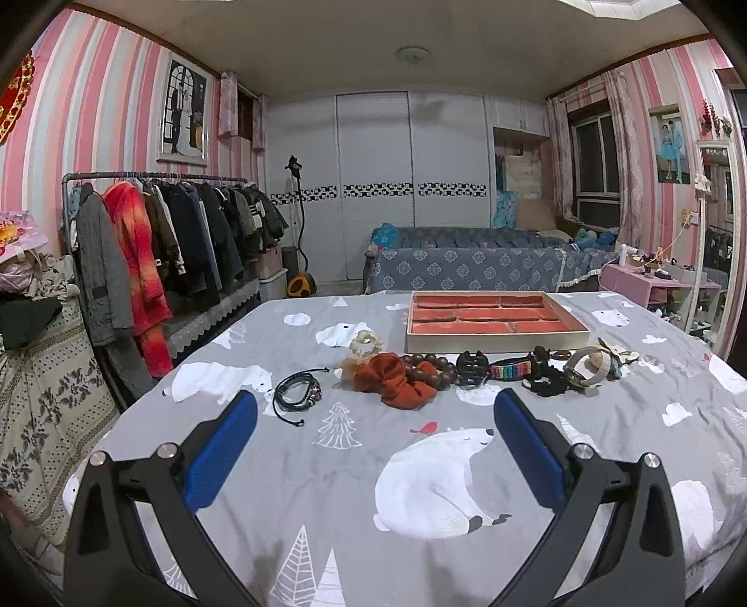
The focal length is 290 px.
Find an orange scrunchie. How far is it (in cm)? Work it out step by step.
Pixel: (382, 376)
Edge pixels: (367, 363), (417, 408)
Apparent size = √((417 - 367)² + (408 - 363)²) = 67 px
Physical size ≈ 8.3 cm
Distance = focal length × physical size / apparent size = 290 × 8.3 / 67 = 35.9 cm
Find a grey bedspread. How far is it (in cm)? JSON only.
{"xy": [302, 515], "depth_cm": 18.9}
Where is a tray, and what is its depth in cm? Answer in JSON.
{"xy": [444, 321], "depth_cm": 56.8}
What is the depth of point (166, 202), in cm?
119.0
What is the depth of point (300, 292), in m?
3.273
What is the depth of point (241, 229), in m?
2.026
